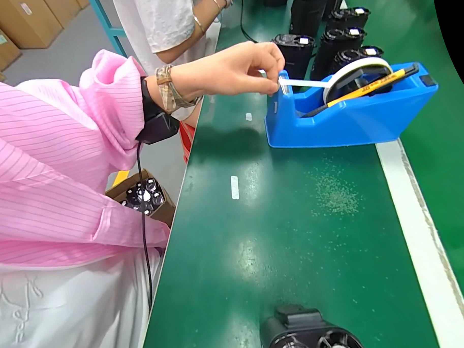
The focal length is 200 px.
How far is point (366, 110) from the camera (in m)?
0.250
